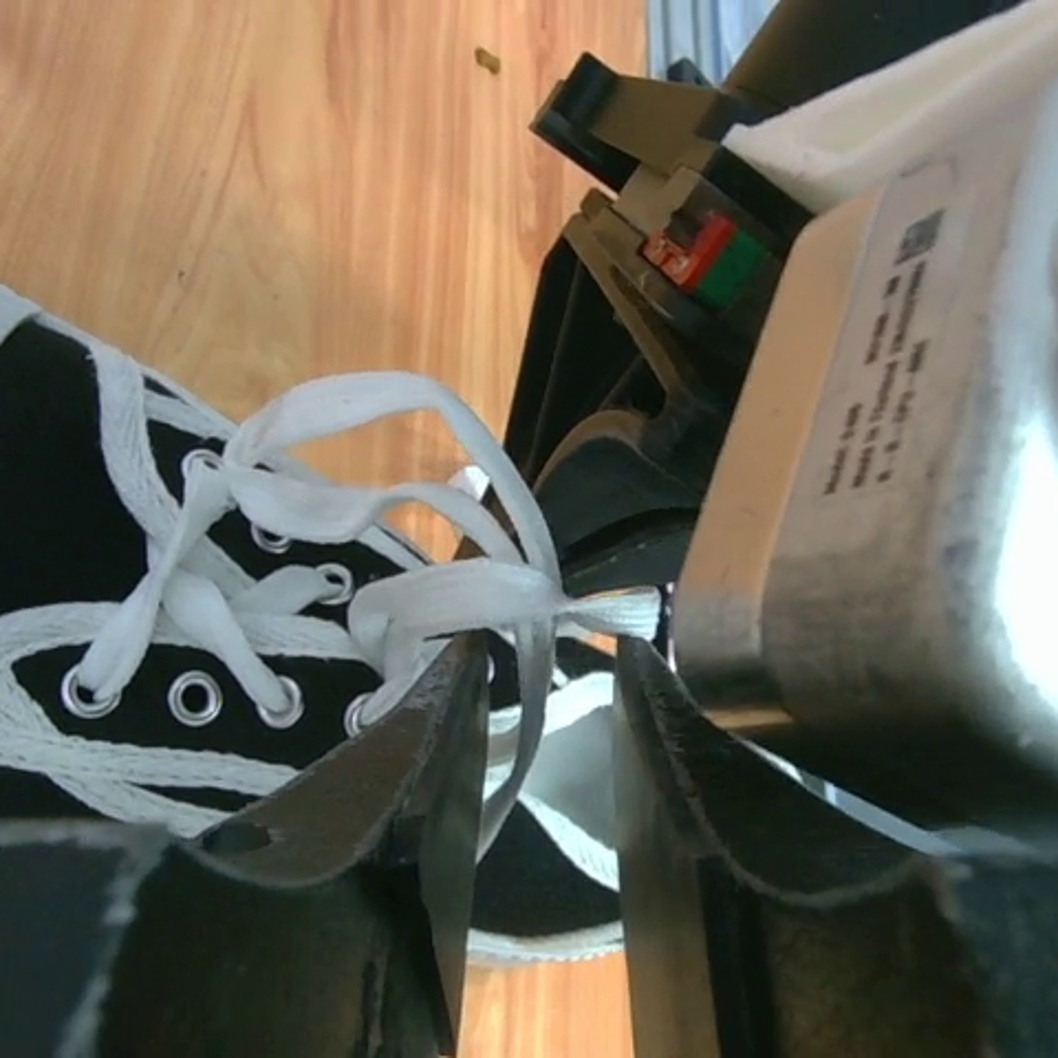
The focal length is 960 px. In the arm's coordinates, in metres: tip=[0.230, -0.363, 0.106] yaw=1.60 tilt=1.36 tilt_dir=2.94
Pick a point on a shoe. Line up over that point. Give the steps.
Shoe: pixel (1, 596)
Going straight down, the gripper lands at: (222, 722)
Gap right in the picture ≈ -0.063 m
Gap up in the picture ≈ 0.005 m
Picture right, in the arm's axes = (cos(yaw), sin(yaw)) = (cos(1.60), sin(1.60)) = (-0.029, 1.000)
Picture up, in the arm's axes = (-sin(yaw), cos(yaw)) = (-1.000, -0.029)
Move = gap right · picture right + gap up · picture up = -0.063 · (-0.029, 1.000) + 0.005 · (-1.000, -0.029) = (-0.003, -0.063) m
Goal = tip + move = (0.230, -0.363) + (-0.003, -0.063) = (0.227, -0.426) m
Distance to move = √((-0.003)² + (-0.063)²) = 0.063 m
Lined up before the move (within 0.02 m)? 0.063 ≥ 0.02, so no
